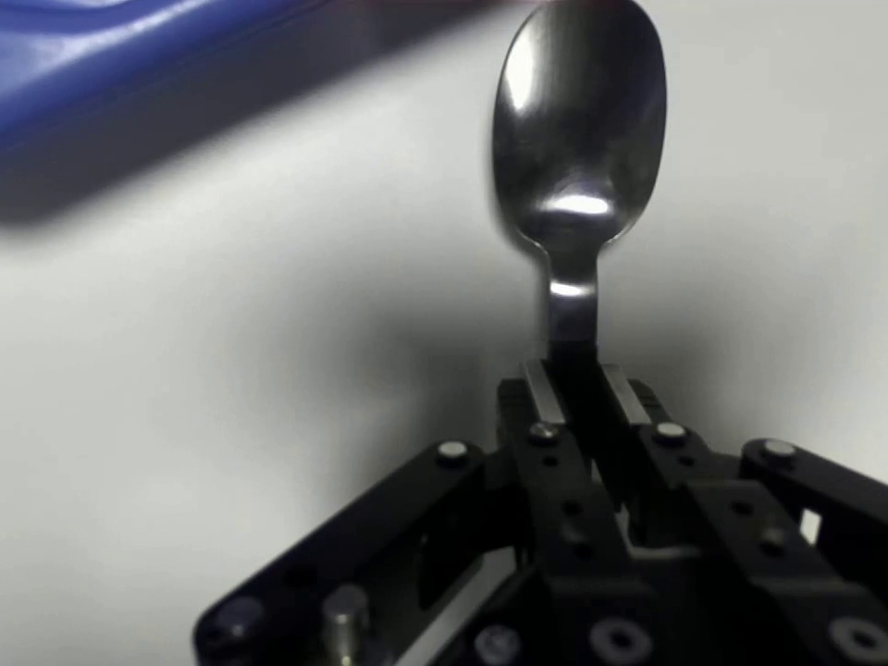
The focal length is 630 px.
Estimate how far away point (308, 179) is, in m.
0.159
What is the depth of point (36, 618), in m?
0.163
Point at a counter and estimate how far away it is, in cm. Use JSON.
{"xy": [190, 371], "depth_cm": 16.1}
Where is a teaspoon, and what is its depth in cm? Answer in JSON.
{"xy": [581, 119], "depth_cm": 15.5}
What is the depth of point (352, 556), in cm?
9.2
